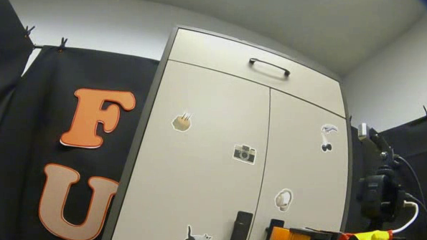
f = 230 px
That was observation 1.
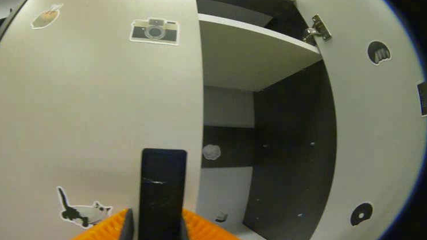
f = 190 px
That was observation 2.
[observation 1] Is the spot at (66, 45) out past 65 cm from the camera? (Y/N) Y
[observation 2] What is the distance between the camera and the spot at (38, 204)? 9.5 cm
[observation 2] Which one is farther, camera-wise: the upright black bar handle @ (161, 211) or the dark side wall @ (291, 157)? the dark side wall
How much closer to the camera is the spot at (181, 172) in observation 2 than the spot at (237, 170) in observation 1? 33.1 cm
